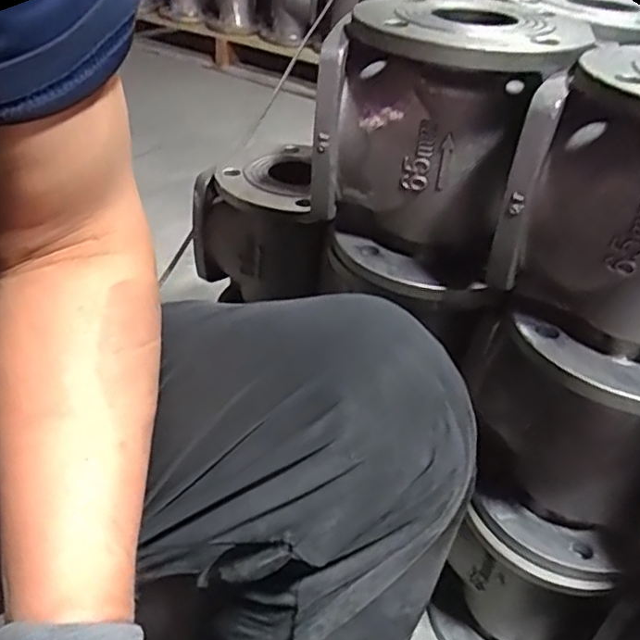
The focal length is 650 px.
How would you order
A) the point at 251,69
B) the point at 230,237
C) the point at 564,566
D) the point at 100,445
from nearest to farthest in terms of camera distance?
the point at 100,445, the point at 564,566, the point at 230,237, the point at 251,69

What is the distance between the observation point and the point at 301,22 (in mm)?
2033

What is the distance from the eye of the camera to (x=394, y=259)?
53.5 cm

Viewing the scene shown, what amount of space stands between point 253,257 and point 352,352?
43.7 centimetres

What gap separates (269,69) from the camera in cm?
213.0

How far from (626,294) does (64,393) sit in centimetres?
33.7

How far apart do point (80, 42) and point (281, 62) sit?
197.3 centimetres

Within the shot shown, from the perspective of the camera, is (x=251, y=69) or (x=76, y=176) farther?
(x=251, y=69)

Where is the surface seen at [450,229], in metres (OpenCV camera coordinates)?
(0.102, -0.071, 0.513)

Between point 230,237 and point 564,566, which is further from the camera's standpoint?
point 230,237

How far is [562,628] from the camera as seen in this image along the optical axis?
645 mm

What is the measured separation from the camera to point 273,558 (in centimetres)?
33.8

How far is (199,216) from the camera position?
747 millimetres

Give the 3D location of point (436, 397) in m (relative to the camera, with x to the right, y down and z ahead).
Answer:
(0.055, 0.036, 0.307)

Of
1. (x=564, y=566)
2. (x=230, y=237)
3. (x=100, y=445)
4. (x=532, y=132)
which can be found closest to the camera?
(x=100, y=445)

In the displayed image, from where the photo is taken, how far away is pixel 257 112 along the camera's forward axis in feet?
7.05

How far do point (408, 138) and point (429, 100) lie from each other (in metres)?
0.03

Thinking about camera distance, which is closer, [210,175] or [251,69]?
[210,175]

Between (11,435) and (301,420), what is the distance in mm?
134

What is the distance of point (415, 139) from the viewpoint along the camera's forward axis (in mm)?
483

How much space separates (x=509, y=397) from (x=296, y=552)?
0.28 metres

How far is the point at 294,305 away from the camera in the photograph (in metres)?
0.32

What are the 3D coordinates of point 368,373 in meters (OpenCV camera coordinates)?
(0.022, 0.024, 0.295)
